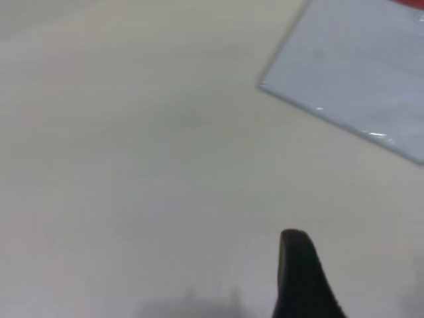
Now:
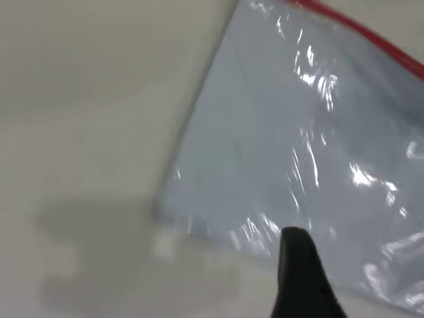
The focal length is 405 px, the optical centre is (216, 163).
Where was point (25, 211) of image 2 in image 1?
[186, 105]
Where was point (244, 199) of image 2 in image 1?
[320, 127]
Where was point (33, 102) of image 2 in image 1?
[202, 50]
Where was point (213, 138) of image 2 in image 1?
[306, 87]
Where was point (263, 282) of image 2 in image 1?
[324, 181]
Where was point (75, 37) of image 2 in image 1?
[233, 19]
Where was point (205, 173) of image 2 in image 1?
[296, 106]
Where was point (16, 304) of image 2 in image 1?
[170, 152]
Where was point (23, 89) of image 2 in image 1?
[198, 42]
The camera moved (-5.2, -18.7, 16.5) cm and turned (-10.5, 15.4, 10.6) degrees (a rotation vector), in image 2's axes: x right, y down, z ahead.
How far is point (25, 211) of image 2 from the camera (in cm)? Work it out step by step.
In image 1: (186, 105)
Lens distortion: small
Without the rotation = (186, 105) rotated by (10.5, -15.4, -10.6) degrees = (49, 38)
Shift in y = 38 - 211 = -173 px
Pixels from centre = 38 - 163 = -125 px
Depth = (focal length × move down - pixels from centre × move ahead) / shift = (405 × (-18.7) - (-125) × 16.5) / (-173) = (-7573.5 - (-2062.5)) / (-173) = -5511 / (-173) = 31.9 cm
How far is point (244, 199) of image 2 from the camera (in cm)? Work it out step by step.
In image 1: (320, 127)
Lens distortion: small
Without the rotation = (320, 127) rotated by (10.5, -15.4, -10.6) degrees = (196, 43)
Shift in y = 43 - 199 = -156 px
Pixels from centre = 43 - 163 = -120 px
Depth = (focal length × move down - pixels from centre × move ahead) / shift = (405 × (-18.7) - (-120) × 16.5) / (-156) = (-7573.5 - (-1980)) / (-156) = -5593.5 / (-156) = 35.9 cm
